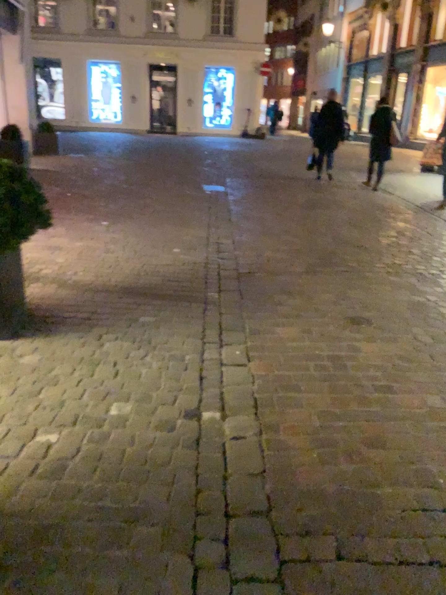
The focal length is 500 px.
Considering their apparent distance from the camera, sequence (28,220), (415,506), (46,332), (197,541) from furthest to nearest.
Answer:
(46,332) > (28,220) > (415,506) > (197,541)

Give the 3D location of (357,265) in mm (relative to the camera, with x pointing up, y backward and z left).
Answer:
(226, -4316, -1179)

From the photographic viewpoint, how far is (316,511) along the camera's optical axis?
1.69m

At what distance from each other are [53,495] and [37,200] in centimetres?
165

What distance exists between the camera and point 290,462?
1.93 m

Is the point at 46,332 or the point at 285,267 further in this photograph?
the point at 285,267

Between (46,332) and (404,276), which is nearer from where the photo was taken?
(46,332)

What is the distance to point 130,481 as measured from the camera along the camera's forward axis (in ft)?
5.90

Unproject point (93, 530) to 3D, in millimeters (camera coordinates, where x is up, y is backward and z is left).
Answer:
(-761, -1582, 412)

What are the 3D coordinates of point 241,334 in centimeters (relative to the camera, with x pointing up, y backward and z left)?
(-26, -300, -12)

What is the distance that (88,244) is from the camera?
458 centimetres

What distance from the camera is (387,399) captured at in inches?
92.7

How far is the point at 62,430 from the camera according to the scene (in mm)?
2045

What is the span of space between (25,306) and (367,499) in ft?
7.74

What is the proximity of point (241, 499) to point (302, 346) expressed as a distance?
49.3 inches

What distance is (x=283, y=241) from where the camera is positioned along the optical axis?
4.98 metres

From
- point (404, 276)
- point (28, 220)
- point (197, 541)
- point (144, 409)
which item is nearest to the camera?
point (197, 541)

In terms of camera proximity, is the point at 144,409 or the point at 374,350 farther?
the point at 374,350

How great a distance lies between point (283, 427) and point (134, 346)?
1040mm

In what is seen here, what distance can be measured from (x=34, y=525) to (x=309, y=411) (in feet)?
3.99

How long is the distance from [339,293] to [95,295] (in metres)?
1.76

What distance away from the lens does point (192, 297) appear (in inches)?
140

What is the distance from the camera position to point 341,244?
4.95 meters
